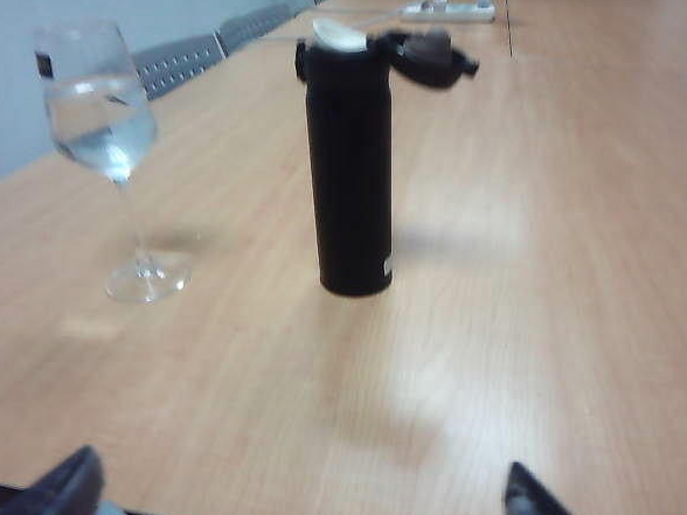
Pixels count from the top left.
more distant: the spot at column 258, row 470 or the thermos cup at pixel column 348, row 178 - The thermos cup at pixel column 348, row 178
distance the thermos cup at pixel column 348, row 178 to the spot at column 319, row 319 - 11.9cm
distance camera to the spot at column 686, row 179 - 62.2cm
dist the spot at column 258, row 470 to the spot at column 623, row 26 - 159.5cm
range to the spot at column 331, row 424 - 34.2cm
estimated depth of the spot at column 319, row 319 - 43.8cm
the spot at column 331, row 424 / the spot at column 686, row 179 distance - 53.5cm
